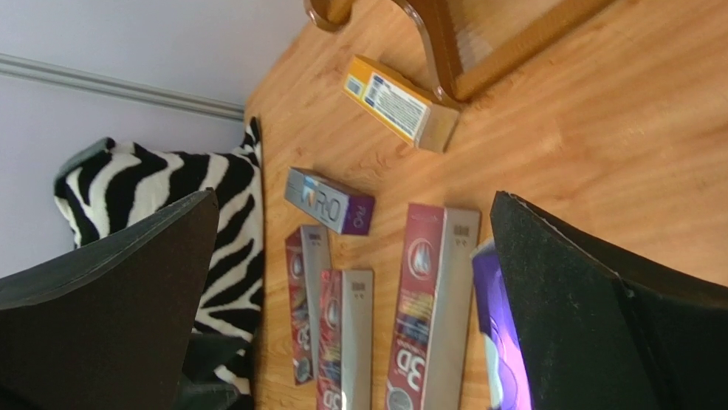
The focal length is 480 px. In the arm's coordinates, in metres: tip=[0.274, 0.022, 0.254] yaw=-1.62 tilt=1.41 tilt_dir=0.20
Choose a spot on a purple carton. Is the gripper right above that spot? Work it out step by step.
Purple carton: at (339, 205)
Spot straight below the gripper: (712, 257)
Error right in the image ≈ -0.358 m
Error up in the image ≈ 0.106 m
Image right, in the arm's axes = (cos(yaw), sin(yaw)) = (cos(-1.62), sin(-1.62)) = (-0.049, -0.999)
Image up, in the arm's axes = (-sin(yaw), cos(yaw)) = (0.999, -0.049)
Move = error right × image right + error up × image up = -0.358 × (-0.049, -0.999) + 0.106 × (0.999, -0.049) = (0.123, 0.352) m
New position = tip + move = (0.274, 0.022) + (0.123, 0.352) = (0.397, 0.374) m
Length of the move = √(0.123² + 0.352²) = 0.373 m
Lined up (within 0.02 m)? 0.373 ≥ 0.02, so no
